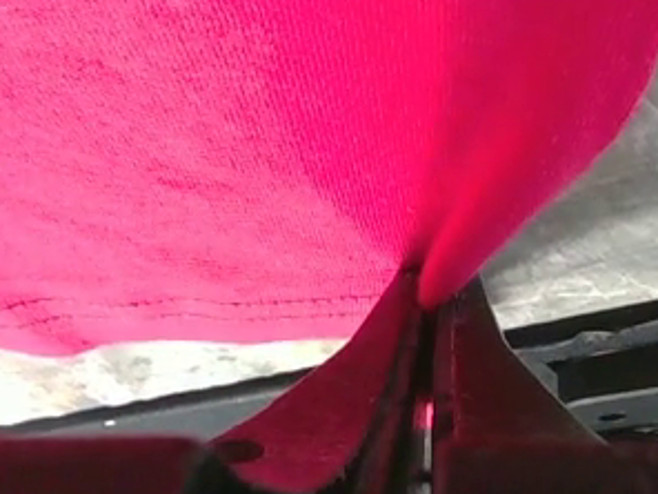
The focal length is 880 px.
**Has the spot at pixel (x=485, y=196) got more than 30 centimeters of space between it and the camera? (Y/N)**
N

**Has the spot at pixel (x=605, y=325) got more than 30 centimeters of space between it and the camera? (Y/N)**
N

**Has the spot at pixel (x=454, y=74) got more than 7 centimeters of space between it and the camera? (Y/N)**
Y

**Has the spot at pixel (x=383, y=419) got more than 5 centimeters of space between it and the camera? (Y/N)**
Y

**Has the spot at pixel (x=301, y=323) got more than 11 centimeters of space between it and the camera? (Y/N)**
Y

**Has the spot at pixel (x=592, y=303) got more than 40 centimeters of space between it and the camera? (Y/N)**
N

